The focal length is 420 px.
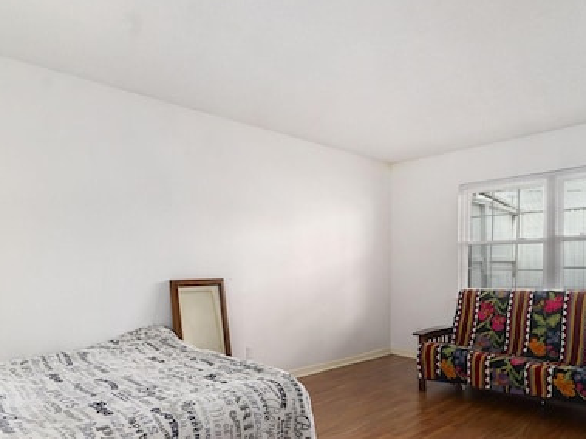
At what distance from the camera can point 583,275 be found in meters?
4.22

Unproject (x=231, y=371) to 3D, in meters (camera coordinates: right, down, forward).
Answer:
(-0.36, 0.88, 2.31)

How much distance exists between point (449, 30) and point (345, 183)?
2.51m

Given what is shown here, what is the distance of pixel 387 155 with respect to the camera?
17.1ft

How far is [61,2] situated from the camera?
2.13m

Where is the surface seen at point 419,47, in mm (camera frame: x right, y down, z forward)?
(742, -1016, 2706)

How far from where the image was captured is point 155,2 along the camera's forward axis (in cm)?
217

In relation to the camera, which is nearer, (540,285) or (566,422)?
(566,422)

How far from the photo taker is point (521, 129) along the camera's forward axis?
434 centimetres

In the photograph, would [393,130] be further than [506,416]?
Yes

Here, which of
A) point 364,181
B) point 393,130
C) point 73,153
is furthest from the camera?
point 364,181

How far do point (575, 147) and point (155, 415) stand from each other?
14.4 feet

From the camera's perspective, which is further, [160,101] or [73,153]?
[160,101]

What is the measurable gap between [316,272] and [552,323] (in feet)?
6.99

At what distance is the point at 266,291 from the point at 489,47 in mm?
2566

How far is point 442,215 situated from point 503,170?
757 millimetres

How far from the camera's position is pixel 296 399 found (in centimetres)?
213

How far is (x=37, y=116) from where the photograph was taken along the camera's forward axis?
2.74m

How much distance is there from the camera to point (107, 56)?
2.69m

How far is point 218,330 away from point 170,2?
2401 millimetres

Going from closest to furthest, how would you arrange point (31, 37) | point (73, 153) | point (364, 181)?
point (31, 37) < point (73, 153) < point (364, 181)

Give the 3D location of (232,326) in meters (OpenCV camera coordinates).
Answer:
(-0.56, 0.98, 3.68)

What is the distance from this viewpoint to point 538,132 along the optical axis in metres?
4.46
